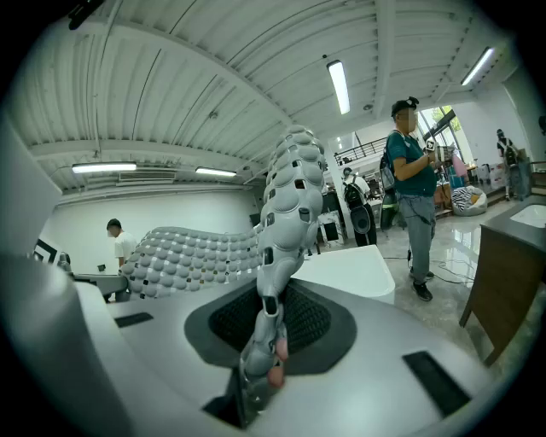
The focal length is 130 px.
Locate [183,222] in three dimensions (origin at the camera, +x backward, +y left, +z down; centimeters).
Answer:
(-316.4, 250.5, 17.6)

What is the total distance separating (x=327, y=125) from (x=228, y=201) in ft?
12.94

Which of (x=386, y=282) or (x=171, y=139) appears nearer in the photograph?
(x=386, y=282)

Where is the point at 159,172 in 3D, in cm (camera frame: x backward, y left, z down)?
(-209.8, 237.7, -90.3)

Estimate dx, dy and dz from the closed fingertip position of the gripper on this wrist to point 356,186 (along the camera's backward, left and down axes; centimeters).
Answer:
(-204.4, -155.3, -60.8)

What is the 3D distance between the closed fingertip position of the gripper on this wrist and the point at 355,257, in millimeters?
1176

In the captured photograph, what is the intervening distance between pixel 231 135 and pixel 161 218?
2663 millimetres

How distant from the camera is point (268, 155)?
11.909 ft

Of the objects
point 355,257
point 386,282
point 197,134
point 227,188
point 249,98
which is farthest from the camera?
point 227,188

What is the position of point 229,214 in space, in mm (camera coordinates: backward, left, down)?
(-4535, 1593, -50)

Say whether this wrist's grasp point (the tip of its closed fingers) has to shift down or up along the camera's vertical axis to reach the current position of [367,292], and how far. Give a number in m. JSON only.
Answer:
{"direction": "down", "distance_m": 0.361}

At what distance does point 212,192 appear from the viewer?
4.08m

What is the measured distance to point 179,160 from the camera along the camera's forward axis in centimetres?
230.5

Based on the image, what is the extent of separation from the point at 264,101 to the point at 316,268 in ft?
7.14

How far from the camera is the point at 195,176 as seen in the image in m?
3.35

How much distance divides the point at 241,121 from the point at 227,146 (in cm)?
77.4

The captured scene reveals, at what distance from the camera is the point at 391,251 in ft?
5.50

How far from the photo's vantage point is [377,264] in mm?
747

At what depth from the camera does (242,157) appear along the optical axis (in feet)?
10.78

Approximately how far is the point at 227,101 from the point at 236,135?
86.6cm

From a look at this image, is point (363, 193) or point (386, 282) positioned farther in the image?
point (363, 193)

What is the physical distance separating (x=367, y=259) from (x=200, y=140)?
3.01 m

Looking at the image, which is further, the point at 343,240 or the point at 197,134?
the point at 343,240

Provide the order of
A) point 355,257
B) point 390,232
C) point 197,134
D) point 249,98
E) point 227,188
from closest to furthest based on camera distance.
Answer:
1. point 355,257
2. point 249,98
3. point 197,134
4. point 390,232
5. point 227,188

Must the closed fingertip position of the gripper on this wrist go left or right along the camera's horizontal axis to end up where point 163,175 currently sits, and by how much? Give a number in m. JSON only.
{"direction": "left", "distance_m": 2.346}

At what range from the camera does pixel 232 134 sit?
7.311ft

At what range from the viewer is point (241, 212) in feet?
16.45
